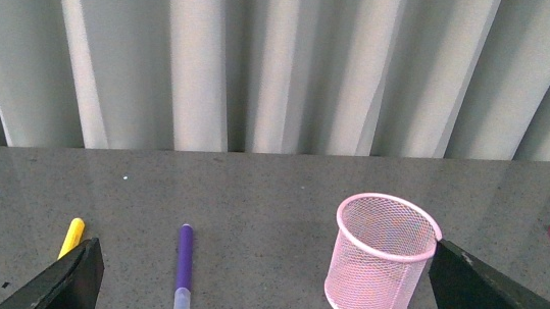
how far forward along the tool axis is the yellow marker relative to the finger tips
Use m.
Approximately 0.299 m
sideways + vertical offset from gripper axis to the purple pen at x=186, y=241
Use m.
Left 0.052 m; down 0.229 m
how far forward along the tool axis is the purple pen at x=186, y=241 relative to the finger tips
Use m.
Approximately 0.279 m
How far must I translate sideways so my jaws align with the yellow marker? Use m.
Left 0.180 m
